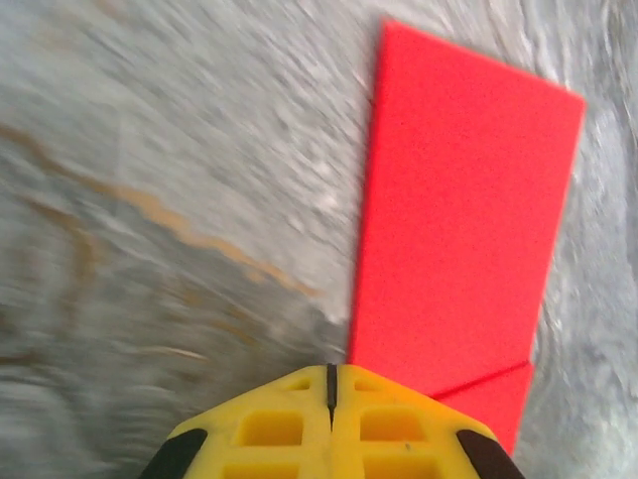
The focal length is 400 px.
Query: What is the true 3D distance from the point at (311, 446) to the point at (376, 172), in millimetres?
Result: Just about 61 mm.
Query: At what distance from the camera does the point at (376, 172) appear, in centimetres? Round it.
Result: I'd estimate 9 cm.
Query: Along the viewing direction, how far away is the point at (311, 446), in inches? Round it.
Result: I'd estimate 2 in.
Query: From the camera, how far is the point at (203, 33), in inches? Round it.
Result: Maybe 3 in.
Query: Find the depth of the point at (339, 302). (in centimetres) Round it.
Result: 10 cm from the camera.
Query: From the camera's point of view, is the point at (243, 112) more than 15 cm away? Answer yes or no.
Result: No.
